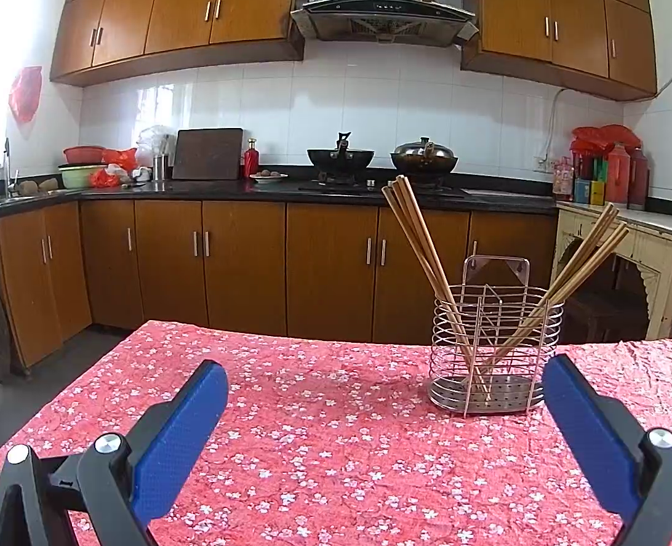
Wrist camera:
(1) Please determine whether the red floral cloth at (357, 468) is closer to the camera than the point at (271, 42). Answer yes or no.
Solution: Yes
